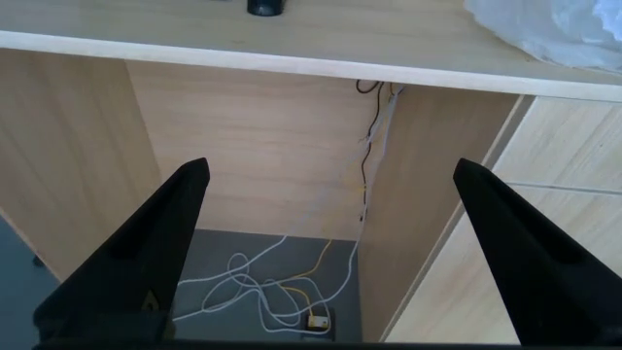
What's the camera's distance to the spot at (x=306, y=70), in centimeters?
33.5 cm.
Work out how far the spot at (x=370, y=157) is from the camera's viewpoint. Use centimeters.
101.7 cm.
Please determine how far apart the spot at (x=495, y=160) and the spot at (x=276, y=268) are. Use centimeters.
95.2 cm.
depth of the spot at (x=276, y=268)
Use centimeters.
121.7 cm.
